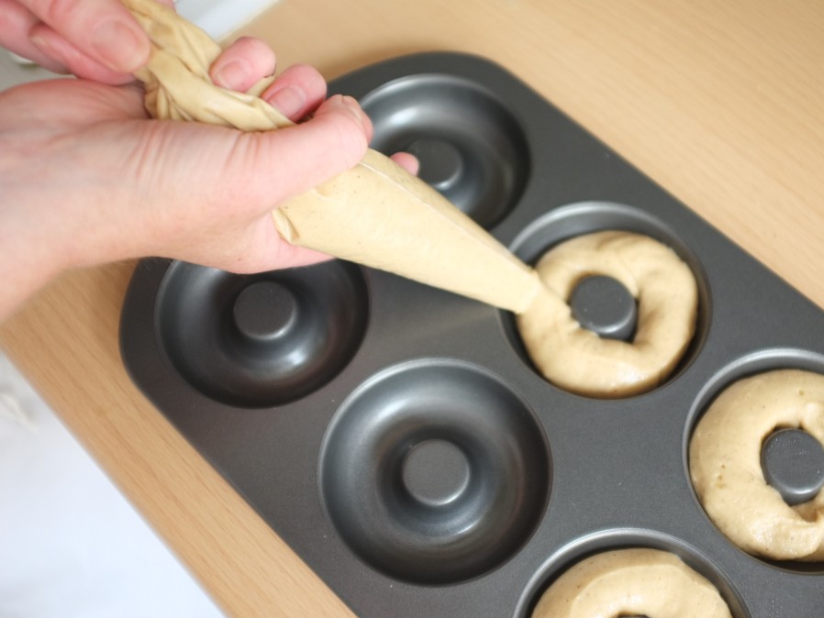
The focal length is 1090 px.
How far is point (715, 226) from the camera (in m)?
0.43
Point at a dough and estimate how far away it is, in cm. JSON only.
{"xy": [760, 501], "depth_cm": 37.7}
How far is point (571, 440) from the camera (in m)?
0.39
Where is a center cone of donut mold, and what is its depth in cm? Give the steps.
Location: (794, 465)
Edges: (778, 430), (810, 499)
Apparent size = sqrt((810 - 778)^2 + (499 - 430)^2) = 76 px
True size: about 2.6 cm
Depth = focal length * true size / apparent size = 1090 * 2.6 / 76 = 37.3 cm
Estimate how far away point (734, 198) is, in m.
0.44
